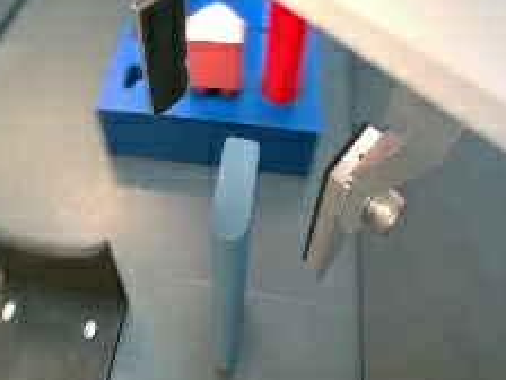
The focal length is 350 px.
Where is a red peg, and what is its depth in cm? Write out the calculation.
Location: (285, 44)
Edges: (267, 51), (301, 54)
Span in pixels = √((301 - 267)² + (54 - 51)²) = 34 px
Actual span ≈ 3.2 cm
Depth = focal length × actual span / span in pixels = 350 × 3.2 / 34 = 32.9 cm
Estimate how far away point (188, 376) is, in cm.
29.3
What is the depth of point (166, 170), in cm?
38.9
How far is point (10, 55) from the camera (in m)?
0.478
